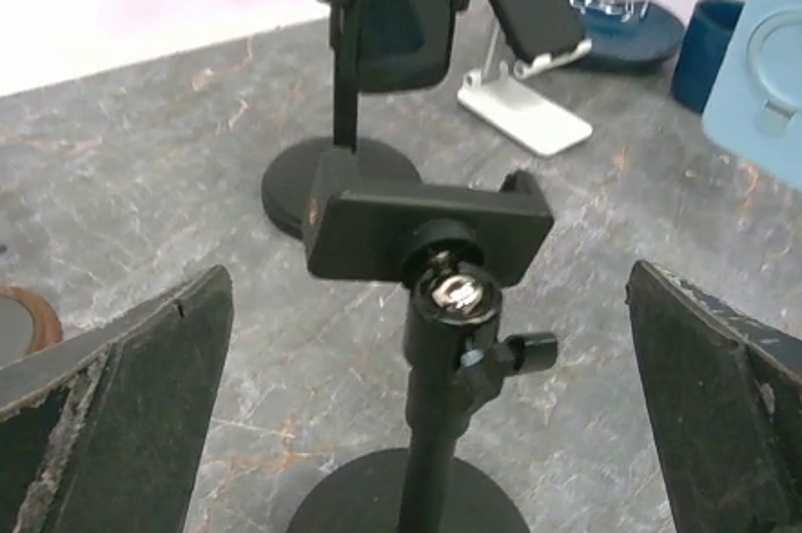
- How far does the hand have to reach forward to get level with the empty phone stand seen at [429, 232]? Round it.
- Approx. 4 cm
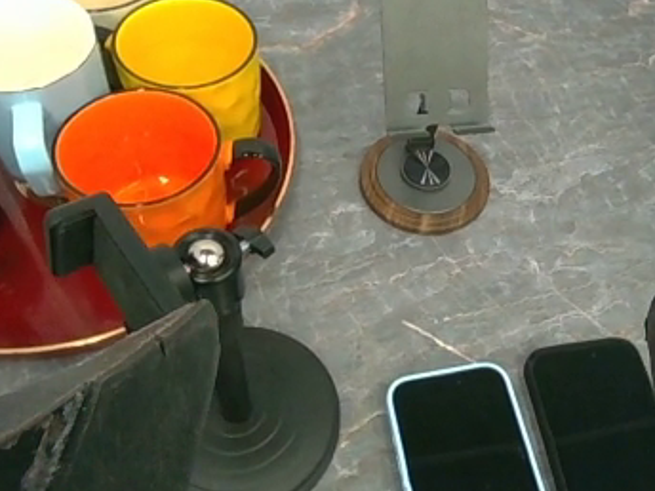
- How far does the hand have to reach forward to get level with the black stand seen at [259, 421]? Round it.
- Approx. 10 cm
